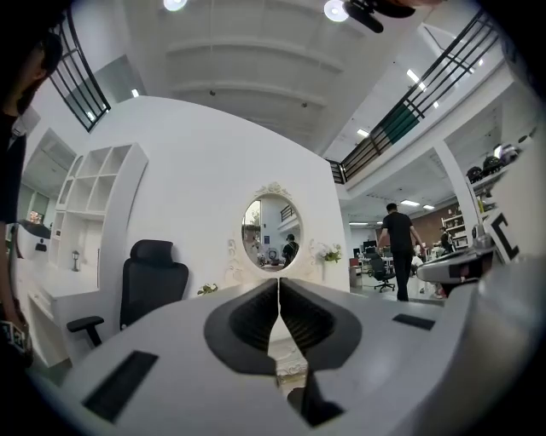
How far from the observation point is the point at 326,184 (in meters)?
1.234

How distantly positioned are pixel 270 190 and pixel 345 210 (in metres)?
4.277

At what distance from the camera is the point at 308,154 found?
1306 millimetres

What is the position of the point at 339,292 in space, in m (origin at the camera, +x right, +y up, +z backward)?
(0.045, -0.053, -0.077)

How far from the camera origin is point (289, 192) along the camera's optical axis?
1022 mm

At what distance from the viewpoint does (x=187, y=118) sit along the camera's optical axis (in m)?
1.099

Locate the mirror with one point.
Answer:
[265, 234]

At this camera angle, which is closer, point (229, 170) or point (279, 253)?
point (279, 253)

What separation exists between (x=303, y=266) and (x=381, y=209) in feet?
17.819

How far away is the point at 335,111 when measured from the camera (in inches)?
129.98

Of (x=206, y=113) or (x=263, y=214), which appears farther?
(x=206, y=113)

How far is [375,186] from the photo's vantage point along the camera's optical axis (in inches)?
103.38

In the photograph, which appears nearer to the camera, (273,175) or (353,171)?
(273,175)

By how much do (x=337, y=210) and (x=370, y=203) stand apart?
374.9 centimetres

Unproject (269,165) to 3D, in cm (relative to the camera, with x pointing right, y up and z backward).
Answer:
(-5.7, 47.3, -113.2)

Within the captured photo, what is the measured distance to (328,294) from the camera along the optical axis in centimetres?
7.7

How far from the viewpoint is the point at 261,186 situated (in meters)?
0.962

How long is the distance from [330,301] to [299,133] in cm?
550.9
